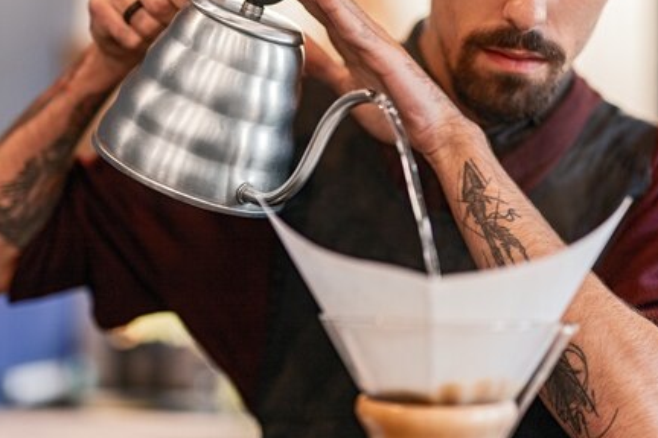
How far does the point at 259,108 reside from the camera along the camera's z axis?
1121 mm

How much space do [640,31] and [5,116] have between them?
2091 mm

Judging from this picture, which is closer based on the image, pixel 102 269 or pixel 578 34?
pixel 578 34

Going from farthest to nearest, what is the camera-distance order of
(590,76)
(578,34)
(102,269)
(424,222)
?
(590,76), (102,269), (578,34), (424,222)

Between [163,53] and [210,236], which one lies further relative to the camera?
[210,236]

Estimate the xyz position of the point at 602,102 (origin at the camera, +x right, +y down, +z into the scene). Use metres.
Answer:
(0.36, -0.15, 1.54)

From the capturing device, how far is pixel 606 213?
1.45 meters

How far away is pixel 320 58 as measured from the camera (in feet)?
4.56

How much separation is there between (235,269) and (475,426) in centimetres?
79

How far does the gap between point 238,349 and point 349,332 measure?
0.73 metres

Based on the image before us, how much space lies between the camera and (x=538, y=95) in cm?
135

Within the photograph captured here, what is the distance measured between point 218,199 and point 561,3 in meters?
0.47

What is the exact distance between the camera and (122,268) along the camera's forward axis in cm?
161

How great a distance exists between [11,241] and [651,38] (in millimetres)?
2856

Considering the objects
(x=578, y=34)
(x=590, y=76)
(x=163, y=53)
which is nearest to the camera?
(x=163, y=53)

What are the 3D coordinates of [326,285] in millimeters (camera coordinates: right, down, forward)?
(-2, 47, 836)

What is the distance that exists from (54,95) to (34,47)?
7.81 feet

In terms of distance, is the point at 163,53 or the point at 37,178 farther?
the point at 37,178

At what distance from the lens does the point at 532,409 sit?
1.35m

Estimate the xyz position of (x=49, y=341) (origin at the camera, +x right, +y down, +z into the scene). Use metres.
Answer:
(-0.95, 0.42, 4.03)

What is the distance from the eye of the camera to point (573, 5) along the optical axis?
4.31ft

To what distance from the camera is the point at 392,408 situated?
0.81 m

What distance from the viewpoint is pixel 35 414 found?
355 cm
